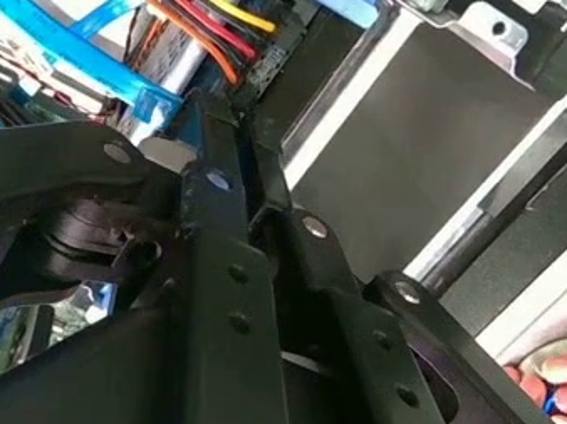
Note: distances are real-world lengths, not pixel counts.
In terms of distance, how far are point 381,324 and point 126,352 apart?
4.0 centimetres

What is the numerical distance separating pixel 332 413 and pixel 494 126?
124 millimetres

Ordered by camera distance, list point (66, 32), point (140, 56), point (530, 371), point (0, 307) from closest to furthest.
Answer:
point (0, 307)
point (66, 32)
point (140, 56)
point (530, 371)

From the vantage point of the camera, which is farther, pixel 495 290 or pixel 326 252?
pixel 495 290

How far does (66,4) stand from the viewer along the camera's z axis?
0.294m

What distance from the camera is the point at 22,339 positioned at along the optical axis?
0.314 meters

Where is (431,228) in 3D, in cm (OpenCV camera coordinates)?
(3.9, 0.4, 18.8)

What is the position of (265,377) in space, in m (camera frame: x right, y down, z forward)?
(-0.002, 0.018, 0.076)

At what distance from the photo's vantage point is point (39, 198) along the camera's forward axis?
0.090 m

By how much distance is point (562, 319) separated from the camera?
441 millimetres

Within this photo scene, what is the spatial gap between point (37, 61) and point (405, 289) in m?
0.178

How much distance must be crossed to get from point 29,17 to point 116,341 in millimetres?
104

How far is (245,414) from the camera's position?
0.228 ft

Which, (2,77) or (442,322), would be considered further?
(2,77)

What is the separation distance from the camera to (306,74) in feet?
0.548

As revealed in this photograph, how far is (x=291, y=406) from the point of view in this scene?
0.279 feet

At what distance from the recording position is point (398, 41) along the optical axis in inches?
6.47

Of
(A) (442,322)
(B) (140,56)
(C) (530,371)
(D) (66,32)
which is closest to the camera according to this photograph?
(A) (442,322)

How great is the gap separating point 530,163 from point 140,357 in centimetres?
12.4

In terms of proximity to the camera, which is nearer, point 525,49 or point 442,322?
point 442,322

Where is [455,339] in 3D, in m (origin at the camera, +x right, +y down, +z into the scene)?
(0.028, 0.021, 0.118)

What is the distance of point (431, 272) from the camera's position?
7.28 inches

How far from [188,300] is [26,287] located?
0.113 ft
